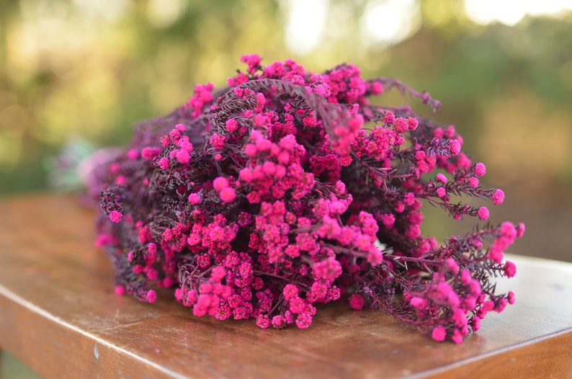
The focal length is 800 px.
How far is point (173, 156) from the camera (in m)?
0.475
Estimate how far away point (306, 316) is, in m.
0.455
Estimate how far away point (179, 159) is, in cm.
47.0
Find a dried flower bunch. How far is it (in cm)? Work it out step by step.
Pixel: (302, 204)
Endpoints: (106, 181), (521, 233)
Size in the image = √((521 − 106)² + (233 − 181)²) = 418 px
Real size ≈ 25.0 cm
Distance from the camera = focal length × real size / size in the image = 800 × 25.0 / 418 = 47.8 cm
